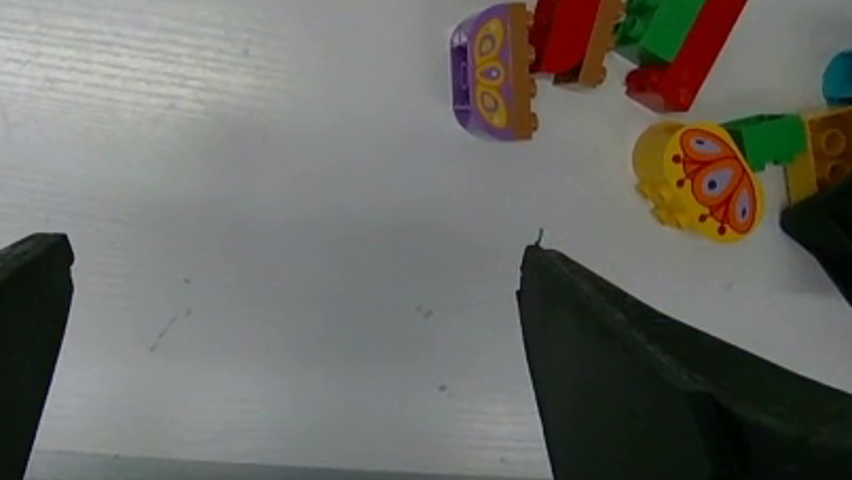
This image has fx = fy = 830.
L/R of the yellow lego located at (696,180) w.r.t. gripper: Right.
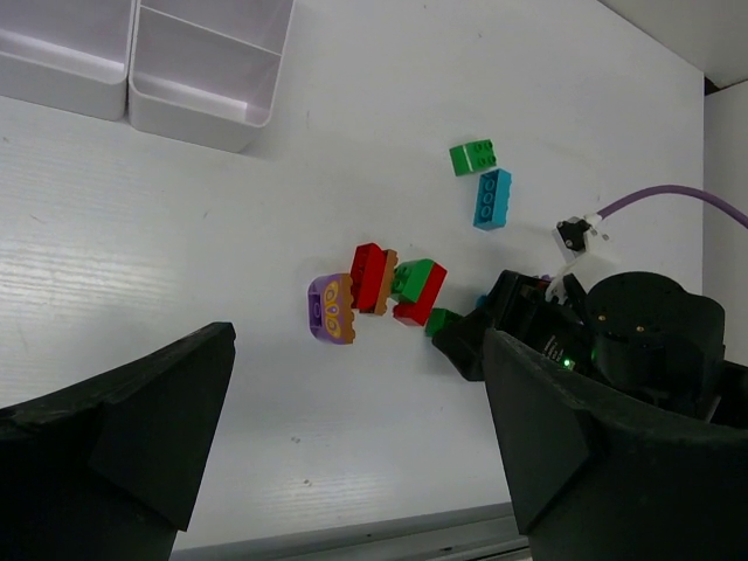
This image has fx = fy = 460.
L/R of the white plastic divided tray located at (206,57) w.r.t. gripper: Left.
